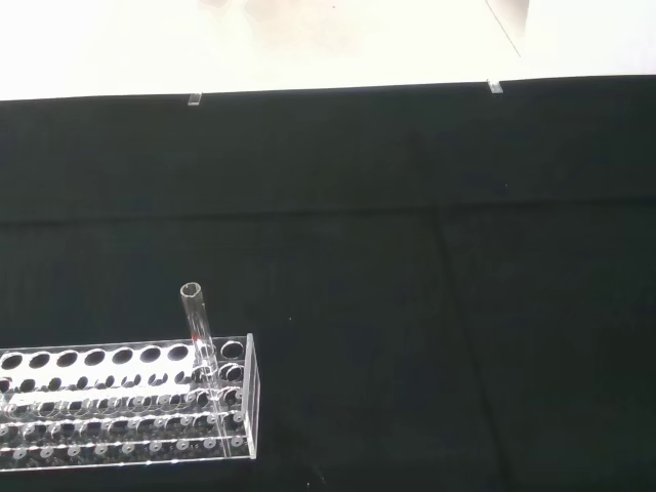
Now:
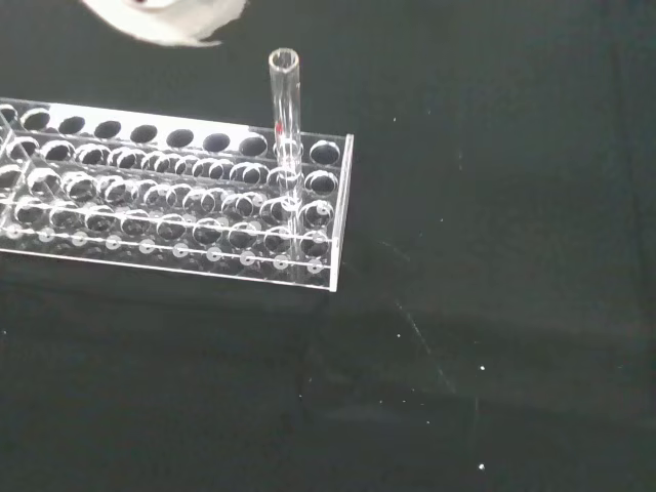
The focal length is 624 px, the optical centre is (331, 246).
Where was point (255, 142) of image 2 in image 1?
[180, 350]
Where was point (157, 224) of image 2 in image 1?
[107, 429]
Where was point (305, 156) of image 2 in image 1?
[218, 354]
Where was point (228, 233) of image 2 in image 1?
[164, 425]
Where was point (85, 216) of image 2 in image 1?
[51, 430]
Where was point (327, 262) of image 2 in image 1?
[246, 435]
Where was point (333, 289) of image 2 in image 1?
[254, 456]
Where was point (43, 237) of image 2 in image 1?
[18, 454]
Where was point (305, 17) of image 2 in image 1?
[217, 255]
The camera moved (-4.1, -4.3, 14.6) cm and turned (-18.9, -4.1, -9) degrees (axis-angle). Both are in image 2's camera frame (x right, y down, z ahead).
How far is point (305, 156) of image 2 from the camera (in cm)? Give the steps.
Match in image 1: (218, 354)
Lens distortion: small
With the camera's turn undone = (218, 354) rotated by (18.9, 4.1, 9) degrees = (265, 132)
Shift in x = 265 - 305 = -40 px
Pixels from centre = 265 - 331 = -66 px
Depth = (focal length * move right - pixels from centre * move ahead) / shift = (624 * (-4.1) - (-66) * 14.6) / (-40) = (-2558.4 - (-963.6)) / (-40) = -1594.8 / (-40) = 39.9 cm
